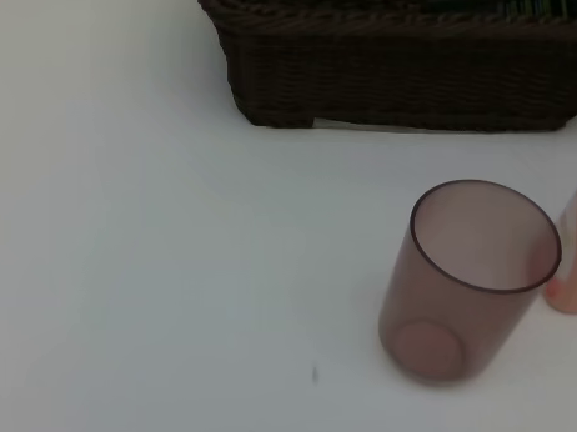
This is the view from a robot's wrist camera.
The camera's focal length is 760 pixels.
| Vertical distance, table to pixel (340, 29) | 11cm |
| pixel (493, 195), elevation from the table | 10cm |
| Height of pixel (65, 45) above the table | 0cm |
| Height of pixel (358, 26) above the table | 11cm |
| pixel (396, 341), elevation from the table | 2cm |
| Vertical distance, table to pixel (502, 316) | 8cm |
